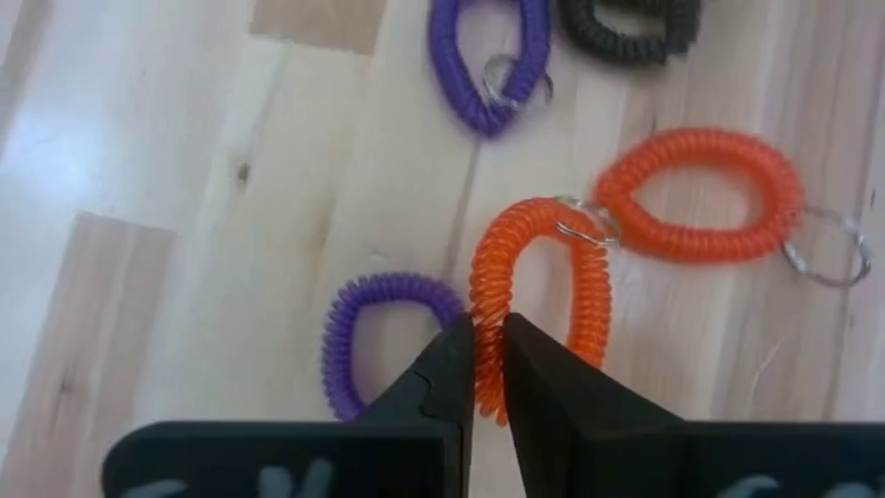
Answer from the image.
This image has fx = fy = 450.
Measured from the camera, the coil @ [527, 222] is 13.1 centimetres away.
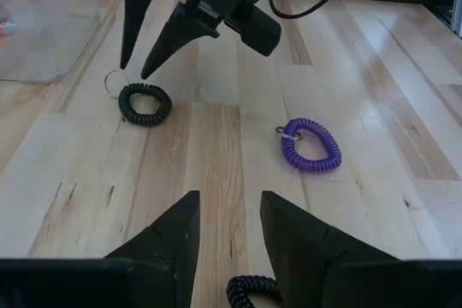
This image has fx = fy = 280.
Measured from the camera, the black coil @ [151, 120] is 23.3 centimetres away.
